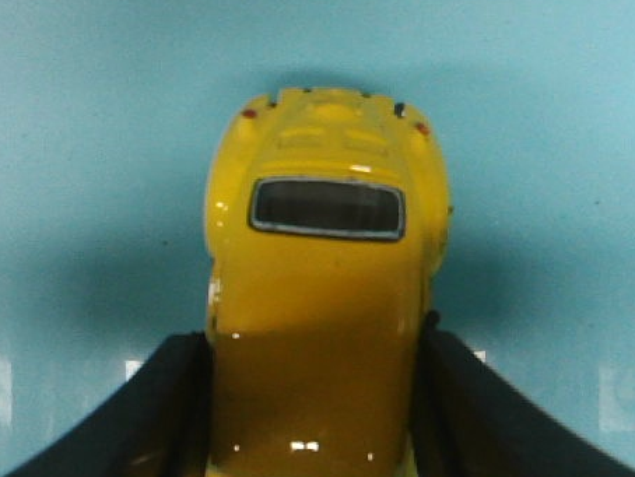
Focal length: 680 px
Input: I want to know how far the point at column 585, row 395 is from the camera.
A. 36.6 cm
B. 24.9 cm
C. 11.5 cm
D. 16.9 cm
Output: D.
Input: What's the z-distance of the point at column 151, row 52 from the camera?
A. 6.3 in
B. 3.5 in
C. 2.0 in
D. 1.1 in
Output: A.
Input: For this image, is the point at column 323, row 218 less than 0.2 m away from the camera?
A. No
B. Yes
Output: B.
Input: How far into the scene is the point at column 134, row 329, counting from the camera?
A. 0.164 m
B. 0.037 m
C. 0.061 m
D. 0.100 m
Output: A.
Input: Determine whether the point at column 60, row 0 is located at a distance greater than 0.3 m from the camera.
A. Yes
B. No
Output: B.
